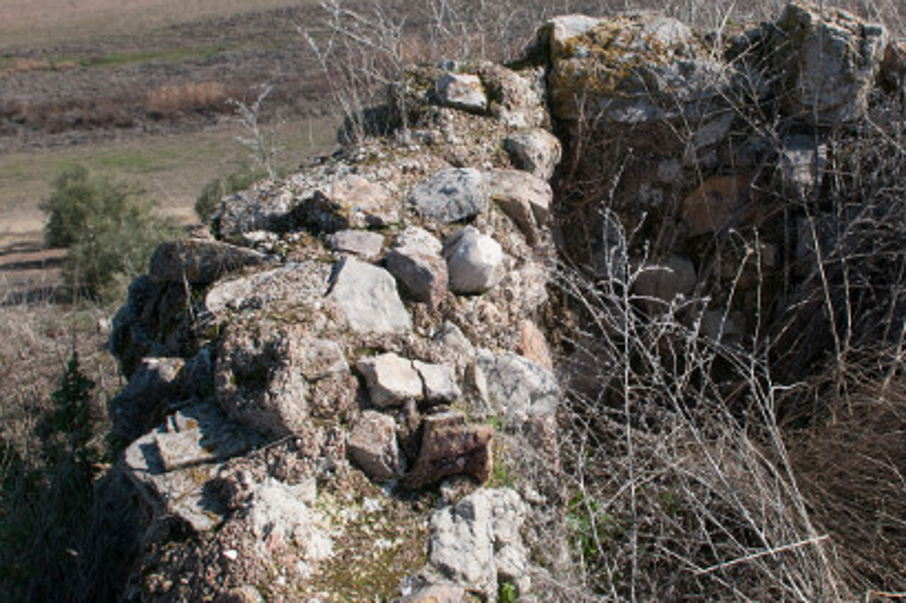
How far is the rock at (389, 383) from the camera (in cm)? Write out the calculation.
Endpoints: (363, 380), (422, 381)
Real size ≈ 13.6 cm
Size in pixels = √((422 − 363)² + (381 − 380)²) = 59 px
Focal length ≈ 1130 px
Depth = focal length × real size / size in pixels = 1130 × 13.6 / 59 = 260.5 cm
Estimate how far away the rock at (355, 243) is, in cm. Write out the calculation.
Endpoints: (327, 235), (384, 250)
Real size ≈ 16.1 cm
Size in pixels = √((384 − 327)² + (250 − 235)²) = 59 px
Depth = focal length × real size / size in pixels = 1130 × 16.1 / 59 = 308.4 cm
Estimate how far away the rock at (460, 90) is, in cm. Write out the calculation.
Endpoints: (433, 94), (487, 94)
Real size ≈ 18.4 cm
Size in pixels = 487 − 433 = 54 px
Depth = focal length × real size / size in pixels = 1130 × 18.4 / 54 = 385.0 cm
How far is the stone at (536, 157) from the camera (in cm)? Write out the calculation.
Endpoints: (505, 137), (560, 162)
Real size ≈ 20.5 cm
Size in pixels = √((560 − 505)² + (162 − 137)²) = 60 px
Depth = focal length × real size / size in pixels = 1130 × 20.5 / 60 = 386.1 cm
